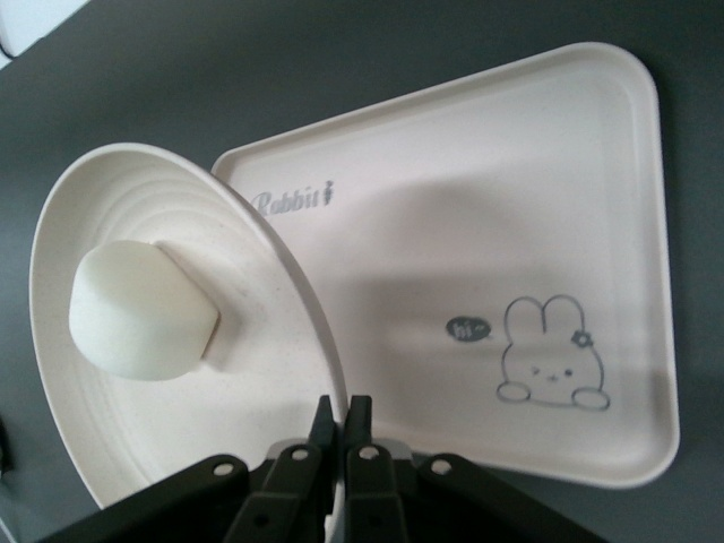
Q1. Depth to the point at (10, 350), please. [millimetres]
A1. Close to 630 millimetres.

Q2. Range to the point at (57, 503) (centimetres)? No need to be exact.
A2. Maybe 62 centimetres.

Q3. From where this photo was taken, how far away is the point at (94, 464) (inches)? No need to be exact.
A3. The point at (94, 464) sits about 8 inches away.

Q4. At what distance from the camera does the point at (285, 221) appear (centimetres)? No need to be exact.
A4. Approximately 32 centimetres.

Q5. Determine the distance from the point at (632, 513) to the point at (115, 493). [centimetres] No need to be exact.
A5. approx 27 centimetres

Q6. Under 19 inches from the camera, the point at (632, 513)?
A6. yes

